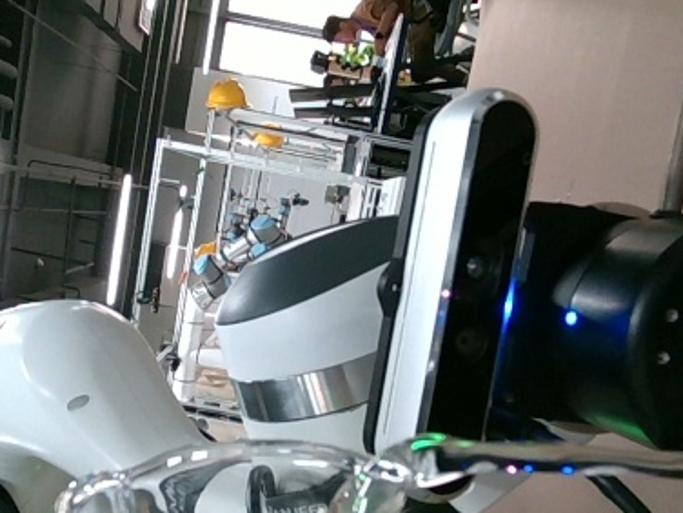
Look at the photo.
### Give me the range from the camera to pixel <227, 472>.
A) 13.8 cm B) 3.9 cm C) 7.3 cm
A) 13.8 cm

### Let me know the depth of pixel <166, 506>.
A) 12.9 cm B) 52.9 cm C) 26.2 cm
A) 12.9 cm

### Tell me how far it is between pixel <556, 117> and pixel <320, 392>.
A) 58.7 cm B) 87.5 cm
A) 58.7 cm

